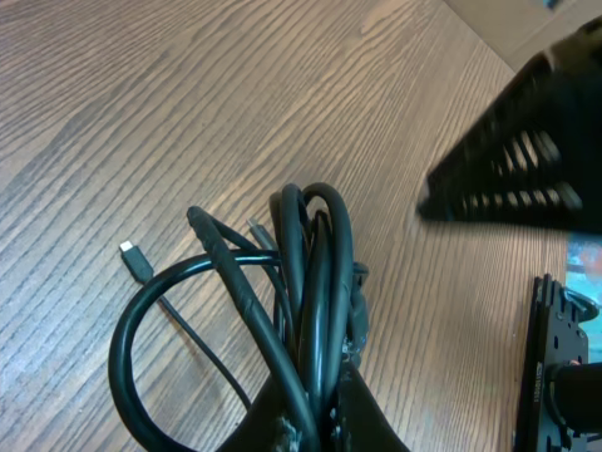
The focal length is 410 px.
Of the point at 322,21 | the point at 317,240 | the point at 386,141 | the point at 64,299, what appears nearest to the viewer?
the point at 317,240

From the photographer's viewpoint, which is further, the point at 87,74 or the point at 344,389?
the point at 87,74

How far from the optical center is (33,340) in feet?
0.818

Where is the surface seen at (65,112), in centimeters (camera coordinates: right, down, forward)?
(-17.5, -8.5, 31.3)

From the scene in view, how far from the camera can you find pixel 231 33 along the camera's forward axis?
425 millimetres

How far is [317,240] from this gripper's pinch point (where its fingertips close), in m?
0.031

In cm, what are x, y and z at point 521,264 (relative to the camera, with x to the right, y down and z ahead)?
(28.2, 4.9, 50.5)

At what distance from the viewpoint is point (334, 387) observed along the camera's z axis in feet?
0.252

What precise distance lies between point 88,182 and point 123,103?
0.256 ft

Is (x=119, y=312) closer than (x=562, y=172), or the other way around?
(x=562, y=172)

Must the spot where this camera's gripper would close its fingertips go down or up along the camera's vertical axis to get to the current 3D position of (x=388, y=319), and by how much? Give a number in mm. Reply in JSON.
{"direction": "down", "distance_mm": 53}

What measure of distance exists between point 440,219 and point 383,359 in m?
0.202

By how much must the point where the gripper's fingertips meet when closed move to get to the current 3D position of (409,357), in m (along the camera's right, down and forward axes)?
(0.096, 0.087, 0.275)

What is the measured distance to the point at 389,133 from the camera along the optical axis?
1.577 feet

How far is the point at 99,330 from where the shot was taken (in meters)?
0.267

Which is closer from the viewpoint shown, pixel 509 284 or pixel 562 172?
pixel 562 172

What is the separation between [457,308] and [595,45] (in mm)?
327

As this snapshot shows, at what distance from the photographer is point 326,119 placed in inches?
17.34

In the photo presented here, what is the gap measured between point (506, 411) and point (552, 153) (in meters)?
0.344

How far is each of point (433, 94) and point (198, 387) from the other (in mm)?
477

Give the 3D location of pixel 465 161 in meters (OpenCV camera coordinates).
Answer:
(0.073, -0.029, 0.177)

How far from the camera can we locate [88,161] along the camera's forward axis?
306mm

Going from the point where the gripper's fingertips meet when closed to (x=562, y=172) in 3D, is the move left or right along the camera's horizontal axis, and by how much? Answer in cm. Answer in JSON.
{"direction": "right", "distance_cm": 9.7}

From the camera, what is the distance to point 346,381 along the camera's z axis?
7.5cm

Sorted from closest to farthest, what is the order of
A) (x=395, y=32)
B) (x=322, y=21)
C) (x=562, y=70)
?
(x=562, y=70) → (x=322, y=21) → (x=395, y=32)

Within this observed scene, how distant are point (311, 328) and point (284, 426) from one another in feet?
0.076

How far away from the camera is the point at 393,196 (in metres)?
0.442
